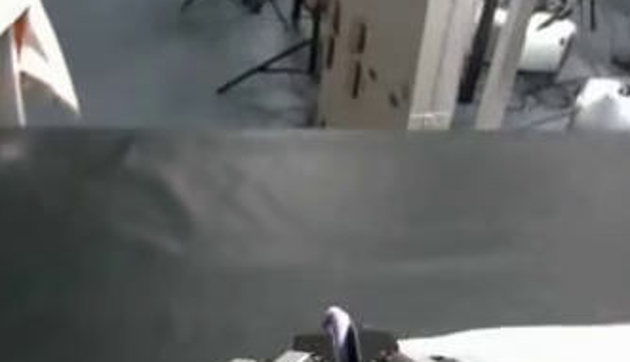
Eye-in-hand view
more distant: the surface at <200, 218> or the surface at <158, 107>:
the surface at <158, 107>
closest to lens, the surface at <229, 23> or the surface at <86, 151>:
the surface at <86, 151>
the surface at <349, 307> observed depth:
0.4 m
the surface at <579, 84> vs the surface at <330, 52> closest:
the surface at <330, 52>
